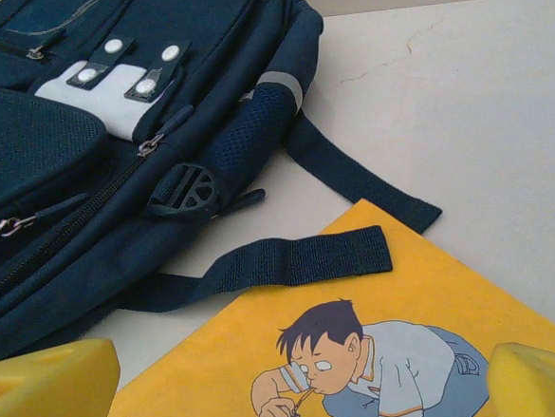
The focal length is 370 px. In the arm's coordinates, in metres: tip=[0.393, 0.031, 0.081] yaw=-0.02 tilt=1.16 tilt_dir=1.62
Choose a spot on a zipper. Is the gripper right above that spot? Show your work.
Zipper: at (84, 214)
Spot straight below the gripper: (325, 413)
Error right in the picture ~ -0.118 m
Error up in the picture ~ 0.091 m
Picture right, in the arm's axes = (cos(yaw), sin(yaw)) = (cos(-0.02), sin(-0.02)) = (1.000, -0.020)
Picture up, in the arm's axes = (-sin(yaw), cos(yaw)) = (0.020, 1.000)
Move = error right * picture right + error up * picture up = -0.118 * (1.000, -0.020) + 0.091 * (0.020, 1.000) = (-0.116, 0.093) m
New position = tip + move = (0.393, 0.031) + (-0.116, 0.093) = (0.277, 0.124) m
Distance to move = sqrt((-0.116)**2 + 0.093**2) = 0.149 m
Lined up (within 0.02 m)? 0.149 >= 0.02, so no
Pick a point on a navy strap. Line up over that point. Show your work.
Navy strap: at (310, 149)
Spot straight below the gripper: (325, 413)
Error right in the picture ~ -0.004 m
Error up in the picture ~ 0.156 m
Picture right, in the arm's axes = (cos(yaw), sin(yaw)) = (cos(-0.02), sin(-0.02)) = (1.000, -0.020)
Picture up, in the arm's axes = (-sin(yaw), cos(yaw)) = (0.020, 1.000)
Move = error right * picture right + error up * picture up = -0.004 * (1.000, -0.020) + 0.156 * (0.020, 1.000) = (-0.001, 0.156) m
New position = tip + move = (0.393, 0.031) + (-0.001, 0.156) = (0.392, 0.187) m
Distance to move = sqrt((-0.001)**2 + 0.156**2) = 0.156 m
Already lined up (within 0.02 m)? 0.156 >= 0.02, so no
